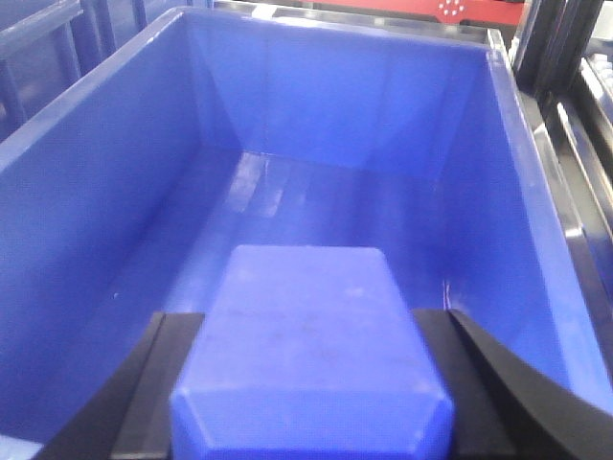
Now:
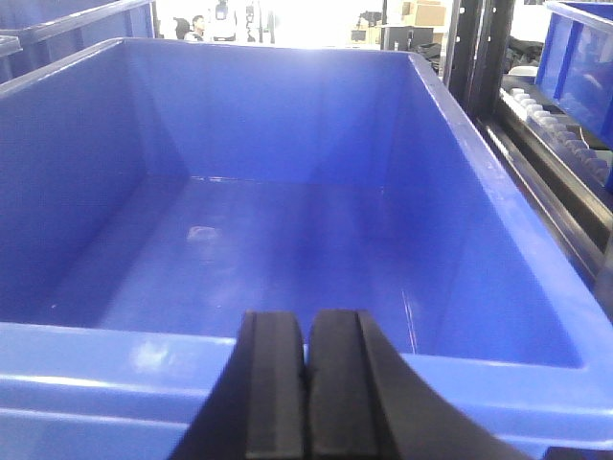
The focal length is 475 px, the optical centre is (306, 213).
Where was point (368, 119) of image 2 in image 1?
[433, 112]
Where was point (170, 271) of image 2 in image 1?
[222, 266]
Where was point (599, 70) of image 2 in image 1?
out of view
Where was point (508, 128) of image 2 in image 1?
[580, 106]
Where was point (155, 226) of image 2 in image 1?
[209, 210]
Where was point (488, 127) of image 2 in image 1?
[559, 105]
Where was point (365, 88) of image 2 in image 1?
[434, 81]
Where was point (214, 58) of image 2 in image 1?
[277, 36]
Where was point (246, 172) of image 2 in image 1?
[299, 151]
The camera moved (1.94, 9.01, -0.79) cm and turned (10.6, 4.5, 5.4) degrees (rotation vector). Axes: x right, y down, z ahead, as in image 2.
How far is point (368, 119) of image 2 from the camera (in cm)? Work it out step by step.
Match in image 1: (433, 112)
Lens distortion: small
Corrected for the turn = (433, 112) rotated by (-10.6, -4.5, -5.4) degrees = (386, 193)
Disparity in y = 193 - 119 = 74 px
Pixels from centre = 193 - 213 = -20 px
Depth = (focal length * move down - pixels from centre * move ahead) / disparity = (475 * 9.01 - (-20) * (-0.79)) / 74 = (4279.75 - 15.8) / 74 = 4263.95 / 74 = 57.6 cm
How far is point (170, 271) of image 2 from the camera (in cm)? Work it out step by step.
Match in image 1: (222, 266)
Lens distortion: small
Corrected for the turn = (222, 266) rotated by (-10.6, -4.5, -5.4) degrees = (189, 370)
Disparity in y = 370 - 271 = 99 px
Pixels from centre = 370 - 213 = 157 px
Depth = (focal length * move down - pixels from centre * move ahead) / disparity = (475 * 9.01 - 157 * (-0.79)) / 99 = (4279.75 - (-124.03)) / 99 = 4403.78 / 99 = 44.5 cm
